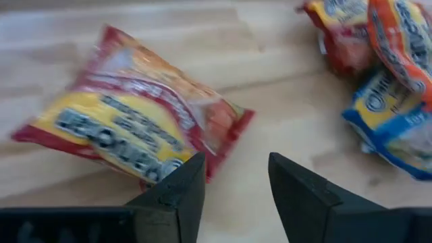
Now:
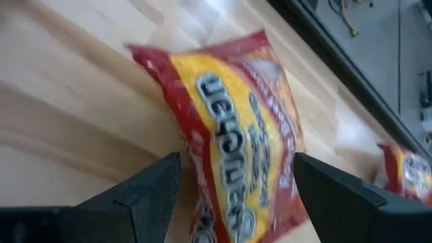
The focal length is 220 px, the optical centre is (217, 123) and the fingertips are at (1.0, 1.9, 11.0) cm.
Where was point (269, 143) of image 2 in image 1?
[143, 114]
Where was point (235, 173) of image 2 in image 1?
[127, 152]
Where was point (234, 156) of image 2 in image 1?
[115, 144]
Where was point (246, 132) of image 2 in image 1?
[110, 124]
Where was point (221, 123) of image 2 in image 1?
[87, 135]
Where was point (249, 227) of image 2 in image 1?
[173, 170]
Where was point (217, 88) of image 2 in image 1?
[70, 115]
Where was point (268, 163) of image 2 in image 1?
[155, 125]
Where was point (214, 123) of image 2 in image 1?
[82, 137]
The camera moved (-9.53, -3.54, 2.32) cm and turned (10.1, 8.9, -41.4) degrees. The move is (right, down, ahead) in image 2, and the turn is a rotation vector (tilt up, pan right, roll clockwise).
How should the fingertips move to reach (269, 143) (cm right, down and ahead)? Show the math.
In image 1: (143, 114)
Lens distortion: small
Corrected for the turn = (143, 114) rotated by (-10.1, -8.9, 41.4) degrees = (119, 89)
Shift in x = 119 - 269 = -150 px
Pixels from centre = 119 - 217 = -98 px
Depth = (focal length * move right - pixels from centre * move ahead) / shift = (220 * (-9.53) - (-98) * 2.32) / (-150) = (-2096.6 - (-227.36)) / (-150) = -1869.24 / (-150) = 12.5 cm
Right of the camera = (x - centre x) * depth / focal length = (269 - 217) * 12.5 / 220 = 3.0 cm
Down from the camera = (y - centre y) * depth / focal length = (143 - 123) * 12.5 / 220 = 1.1 cm
From the fingertips = (right, down, depth) - fingertips = (3.0, 1.1, 12.5) - (1.0, 1.9, 11.0) = (2.0, -0.8, 1.5) cm
Would closing now pinch that exact spot? no
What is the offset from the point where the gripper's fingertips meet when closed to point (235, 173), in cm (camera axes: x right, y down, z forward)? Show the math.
In image 1: (127, 152)
Lens distortion: small
Corrected for the turn = (127, 152) rotated by (-10.1, -8.9, 41.4) degrees = (75, 106)
Shift in x = 75 - 235 = -160 px
Pixels from centre = 75 - 217 = -142 px
Depth = (focal length * move right - pixels from centre * move ahead) / shift = (220 * (-9.53) - (-142) * 2.32) / (-160) = (-2096.6 - (-329.44)) / (-160) = -1767.16 / (-160) = 11.0 cm
Right of the camera = (x - centre x) * depth / focal length = (235 - 217) * 11.0 / 220 = 0.9 cm
Down from the camera = (y - centre y) * depth / focal length = (173 - 123) * 11.0 / 220 = 2.5 cm
From the fingertips = (right, down, depth) - fingertips = (0.9, 2.5, 11.0) - (1.0, 1.9, 11.0) = (-0.1, 0.6, 0.0) cm
Would closing now pinch that exact spot? yes
